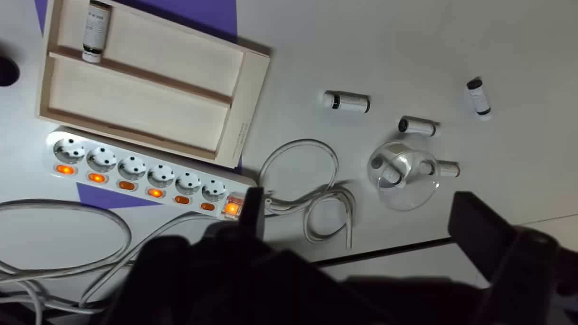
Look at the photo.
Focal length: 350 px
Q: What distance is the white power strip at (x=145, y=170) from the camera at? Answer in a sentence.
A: The camera is 0.555m from the white power strip at (x=145, y=170).
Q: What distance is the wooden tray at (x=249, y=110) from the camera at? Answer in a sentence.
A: The camera is 0.568m from the wooden tray at (x=249, y=110).
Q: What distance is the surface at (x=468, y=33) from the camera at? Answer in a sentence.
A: The camera is 0.614m from the surface at (x=468, y=33).
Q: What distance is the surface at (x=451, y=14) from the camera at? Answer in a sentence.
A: The camera is 0.593m from the surface at (x=451, y=14).
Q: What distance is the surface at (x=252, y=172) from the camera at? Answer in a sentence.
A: The camera is 0.620m from the surface at (x=252, y=172).
